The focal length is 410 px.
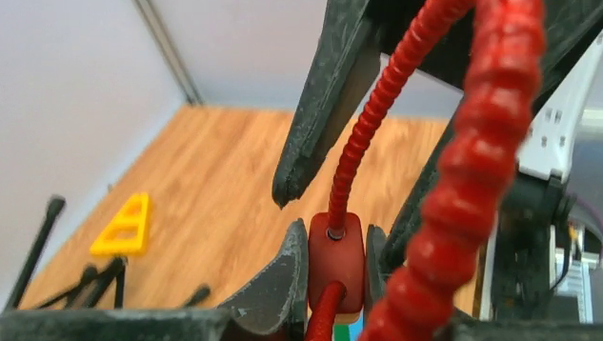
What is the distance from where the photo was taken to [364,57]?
107 millimetres

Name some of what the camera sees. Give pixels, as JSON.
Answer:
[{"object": "red cable lock", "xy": [334, 270]}]

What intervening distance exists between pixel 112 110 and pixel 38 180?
0.643ft

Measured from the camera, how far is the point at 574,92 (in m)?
0.40

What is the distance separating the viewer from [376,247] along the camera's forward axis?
0.376 feet

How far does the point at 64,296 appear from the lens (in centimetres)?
56.2

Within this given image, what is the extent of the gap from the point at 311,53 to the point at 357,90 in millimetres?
765

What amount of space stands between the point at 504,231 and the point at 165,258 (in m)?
0.53

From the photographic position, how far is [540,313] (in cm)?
47.0

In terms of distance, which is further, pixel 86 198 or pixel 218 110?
pixel 218 110

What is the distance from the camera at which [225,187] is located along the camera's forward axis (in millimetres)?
782

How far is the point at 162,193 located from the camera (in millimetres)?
813

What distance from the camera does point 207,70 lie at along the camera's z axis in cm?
99.4

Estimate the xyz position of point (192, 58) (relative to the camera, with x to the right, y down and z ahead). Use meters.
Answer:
(-0.246, -0.257, 0.985)

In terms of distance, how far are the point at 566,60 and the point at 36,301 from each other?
81.4 centimetres

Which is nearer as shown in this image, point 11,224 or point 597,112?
point 597,112

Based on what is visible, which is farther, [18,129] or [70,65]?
[70,65]

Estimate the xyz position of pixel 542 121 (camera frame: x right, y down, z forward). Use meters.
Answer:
(0.264, -0.054, 0.425)
